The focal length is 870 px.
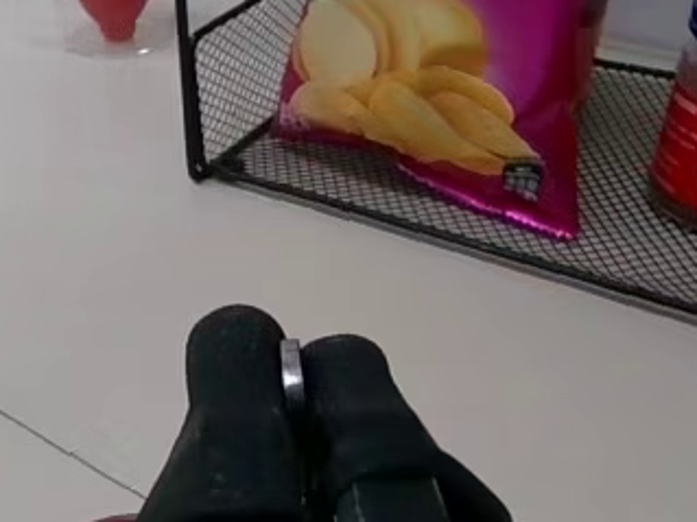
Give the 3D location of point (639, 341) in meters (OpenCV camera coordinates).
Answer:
(0.097, 0.028, 0.309)

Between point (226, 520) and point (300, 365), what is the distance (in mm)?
30

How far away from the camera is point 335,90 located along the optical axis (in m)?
0.349

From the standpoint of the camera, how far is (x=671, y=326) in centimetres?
31.6

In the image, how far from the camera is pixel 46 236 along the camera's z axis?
0.346 meters

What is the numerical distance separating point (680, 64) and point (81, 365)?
243mm

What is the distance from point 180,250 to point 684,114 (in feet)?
0.639

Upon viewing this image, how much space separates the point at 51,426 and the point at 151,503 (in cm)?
20.9

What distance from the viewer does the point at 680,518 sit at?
25.0 cm

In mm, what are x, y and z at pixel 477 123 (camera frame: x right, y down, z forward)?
(45, -50, 329)

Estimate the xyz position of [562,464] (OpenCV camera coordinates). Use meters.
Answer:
(0.062, 0.060, 0.263)

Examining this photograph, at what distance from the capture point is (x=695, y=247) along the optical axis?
352 millimetres

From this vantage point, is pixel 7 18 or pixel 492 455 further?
pixel 7 18

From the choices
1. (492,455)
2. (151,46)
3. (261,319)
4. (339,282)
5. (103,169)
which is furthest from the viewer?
(151,46)

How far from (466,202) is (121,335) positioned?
0.150 m

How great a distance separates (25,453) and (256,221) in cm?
14.6

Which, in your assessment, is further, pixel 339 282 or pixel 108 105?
pixel 108 105

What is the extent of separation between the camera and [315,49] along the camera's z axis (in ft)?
1.142

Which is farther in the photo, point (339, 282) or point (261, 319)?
point (339, 282)

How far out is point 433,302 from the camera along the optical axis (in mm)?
323

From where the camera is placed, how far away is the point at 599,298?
328 millimetres

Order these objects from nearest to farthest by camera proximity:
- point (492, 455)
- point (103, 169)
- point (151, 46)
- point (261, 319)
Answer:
point (261, 319) < point (492, 455) < point (103, 169) < point (151, 46)

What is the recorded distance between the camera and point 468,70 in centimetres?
31.9
